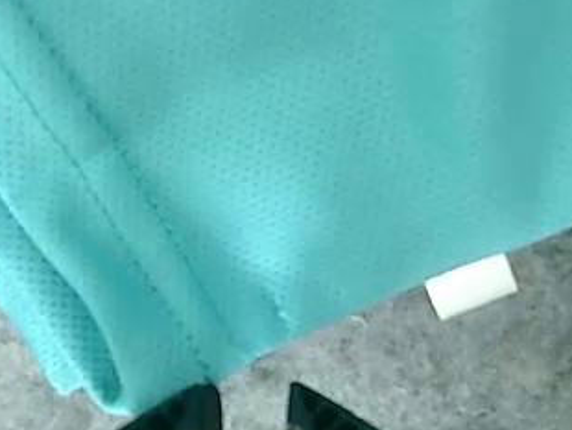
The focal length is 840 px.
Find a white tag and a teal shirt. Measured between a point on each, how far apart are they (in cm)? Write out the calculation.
White tag: pixel (471, 286), depth ~ 14.1 cm
Teal shirt: pixel (294, 67), depth ~ 12.2 cm
Gap across the image ~ 4.5 cm
Depth gap = 14.1 - 12.2 = 1.9 cm
Distance = sqrt(gap across the image**2 + depth gap**2) = sqrt(4.5**2 + 1.9**2) = 4.9 cm
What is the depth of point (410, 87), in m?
0.126
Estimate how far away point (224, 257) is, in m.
0.134
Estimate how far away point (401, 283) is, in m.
0.139
